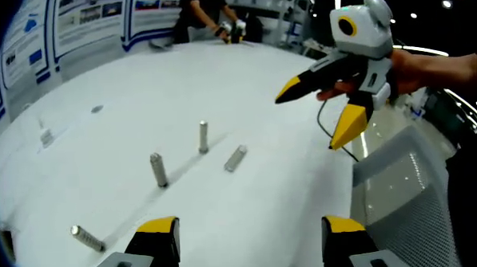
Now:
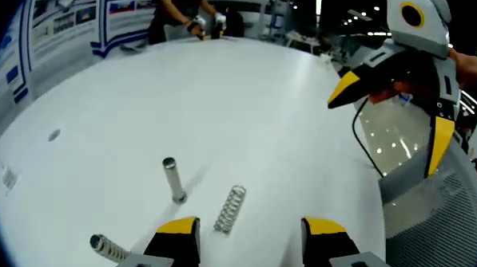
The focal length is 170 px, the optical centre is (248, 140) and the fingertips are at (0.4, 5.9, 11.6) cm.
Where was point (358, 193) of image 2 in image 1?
[331, 170]
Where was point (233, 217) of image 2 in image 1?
[236, 164]
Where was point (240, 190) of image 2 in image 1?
[243, 149]
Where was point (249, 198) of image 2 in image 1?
[249, 155]
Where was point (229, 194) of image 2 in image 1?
[236, 151]
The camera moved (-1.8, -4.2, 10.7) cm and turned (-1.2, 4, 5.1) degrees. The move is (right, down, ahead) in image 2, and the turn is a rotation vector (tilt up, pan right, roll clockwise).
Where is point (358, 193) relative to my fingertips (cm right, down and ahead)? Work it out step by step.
In image 1: (331, 170)
Lens distortion: too large to triangulate
Estimated depth ≈ 19.9 cm
Right of the camera ≈ 15.9 cm
Down from the camera ≈ 7.6 cm
Offset = (right, down, depth) - fingertips = (15.9, 7.6, 19.9) - (0.4, 5.9, 11.6) = (15.5, 1.7, 8.3) cm
Between the fingers? no
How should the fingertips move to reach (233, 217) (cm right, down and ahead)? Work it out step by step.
In image 1: (236, 164)
Lens distortion: too large to triangulate
Estimated depth ≈ 15.5 cm
Right of the camera ≈ -1.4 cm
Down from the camera ≈ 7.6 cm
Offset = (right, down, depth) - fingertips = (-1.4, 7.6, 15.5) - (0.4, 5.9, 11.6) = (-1.8, 1.7, 3.9) cm
Between the fingers? no
